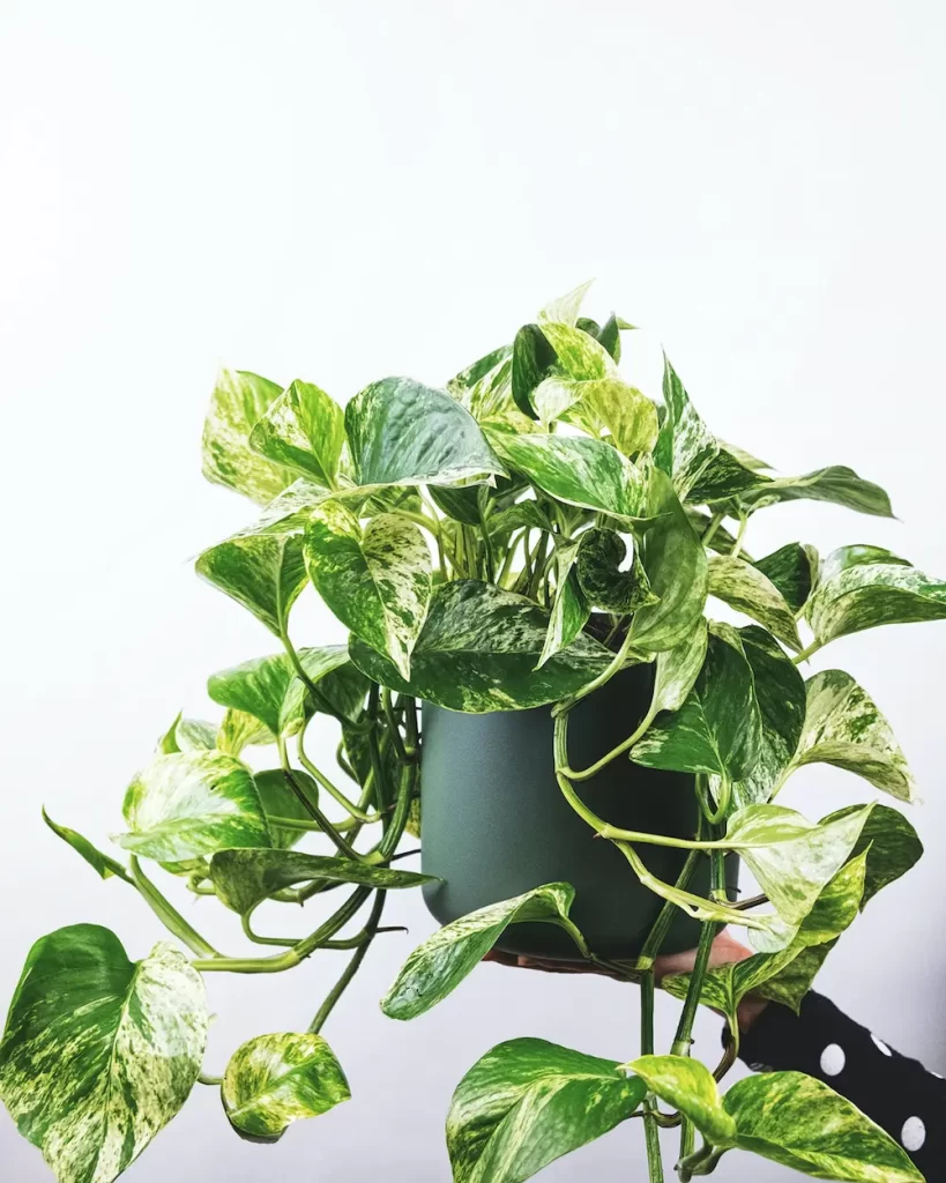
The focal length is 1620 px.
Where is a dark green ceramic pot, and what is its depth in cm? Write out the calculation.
Position in the image: (539, 827)
Edge pixels: (424, 758), (734, 891)
Span in the image = sqrt((734 - 424)^2 + (891 - 758)^2) = 337 px
Physical span ≈ 15.3 cm
Depth = focal length * physical span / span in the image = 1620 * 15.3 / 337 = 73.5 cm
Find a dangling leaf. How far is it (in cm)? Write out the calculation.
Position in the image: (485, 653)
Edge pixels: (350, 648), (610, 657)
Span in the image = sqrt((610 - 350)^2 + (657 - 648)^2) = 260 px
Physical span ≈ 11.3 cm
Depth = focal length * physical span / span in the image = 1620 * 11.3 / 260 = 70.4 cm
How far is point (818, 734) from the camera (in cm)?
73.5
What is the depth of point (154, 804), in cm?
73.5
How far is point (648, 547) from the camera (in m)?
0.670
